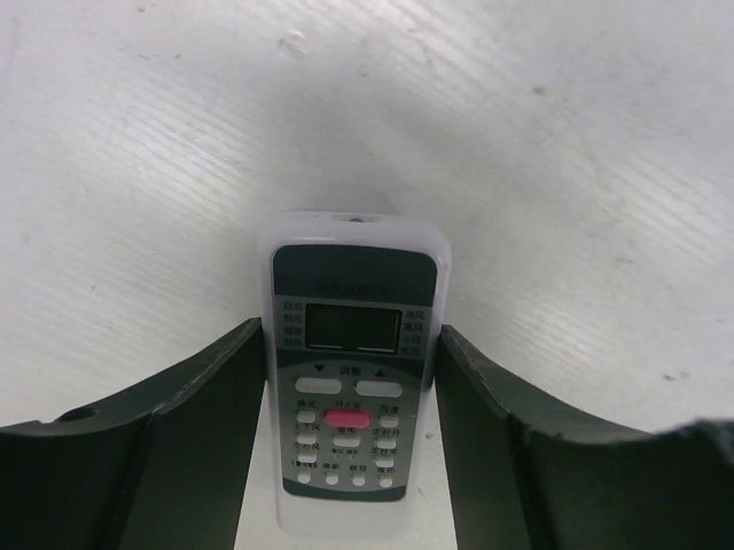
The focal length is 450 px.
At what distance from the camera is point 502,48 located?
127 millimetres

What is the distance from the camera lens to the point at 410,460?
0.146m

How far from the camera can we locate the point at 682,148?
14.0cm

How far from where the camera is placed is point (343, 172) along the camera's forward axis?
14.0 cm

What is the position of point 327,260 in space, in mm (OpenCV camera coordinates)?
(-10, -5, 120)

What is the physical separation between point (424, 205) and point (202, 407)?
0.297ft

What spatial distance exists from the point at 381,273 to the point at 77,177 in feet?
0.326

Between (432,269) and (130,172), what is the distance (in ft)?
0.318

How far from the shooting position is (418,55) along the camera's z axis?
127 millimetres

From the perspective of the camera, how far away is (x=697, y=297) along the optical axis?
0.163m

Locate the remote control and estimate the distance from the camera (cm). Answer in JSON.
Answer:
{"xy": [351, 367], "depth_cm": 13.3}

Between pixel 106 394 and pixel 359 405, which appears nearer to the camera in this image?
pixel 359 405

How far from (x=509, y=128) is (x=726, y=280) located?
3.97 inches

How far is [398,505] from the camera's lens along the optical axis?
0.154m

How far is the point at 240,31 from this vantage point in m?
0.123

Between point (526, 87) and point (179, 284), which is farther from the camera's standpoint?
point (179, 284)

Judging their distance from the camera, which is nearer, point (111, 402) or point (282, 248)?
point (111, 402)

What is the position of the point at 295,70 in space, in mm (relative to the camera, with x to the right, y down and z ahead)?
(-20, -60, 127)
